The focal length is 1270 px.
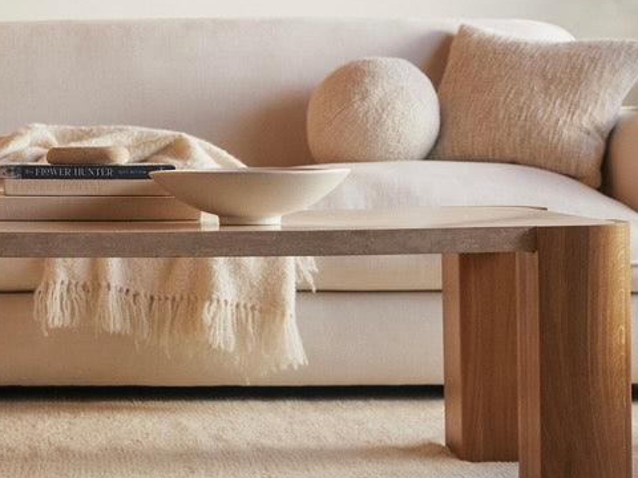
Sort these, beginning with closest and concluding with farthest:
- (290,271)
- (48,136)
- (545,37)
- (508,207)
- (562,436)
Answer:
(562,436)
(508,207)
(290,271)
(48,136)
(545,37)

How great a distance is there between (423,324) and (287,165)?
74 cm

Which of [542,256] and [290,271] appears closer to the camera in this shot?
[542,256]

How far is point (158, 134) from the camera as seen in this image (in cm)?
269

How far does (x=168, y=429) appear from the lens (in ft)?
7.11

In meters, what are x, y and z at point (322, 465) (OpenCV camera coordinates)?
(0.00, 0.34, 1.91)

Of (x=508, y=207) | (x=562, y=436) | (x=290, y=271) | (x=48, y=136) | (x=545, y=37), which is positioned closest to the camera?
(x=562, y=436)

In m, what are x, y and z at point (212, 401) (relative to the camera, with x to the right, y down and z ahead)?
(-0.21, 0.31, 2.45)

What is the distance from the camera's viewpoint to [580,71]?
9.28 feet

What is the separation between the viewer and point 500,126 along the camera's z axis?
2846 mm

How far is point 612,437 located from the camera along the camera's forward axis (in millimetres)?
1576

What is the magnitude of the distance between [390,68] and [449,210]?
105 centimetres

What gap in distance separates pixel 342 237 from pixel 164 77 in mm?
1653

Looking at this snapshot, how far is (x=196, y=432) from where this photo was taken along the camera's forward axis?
2.15 metres

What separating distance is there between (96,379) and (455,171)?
0.83 m

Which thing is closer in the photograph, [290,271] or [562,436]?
[562,436]

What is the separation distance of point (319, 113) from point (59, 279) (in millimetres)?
852

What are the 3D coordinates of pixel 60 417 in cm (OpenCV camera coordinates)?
(-46, 32, 226)

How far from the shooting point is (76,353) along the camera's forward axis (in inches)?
94.5

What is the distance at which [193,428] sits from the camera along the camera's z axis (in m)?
2.18

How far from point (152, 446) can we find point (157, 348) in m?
0.40

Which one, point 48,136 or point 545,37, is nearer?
point 48,136

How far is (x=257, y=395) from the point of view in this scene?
99.4 inches
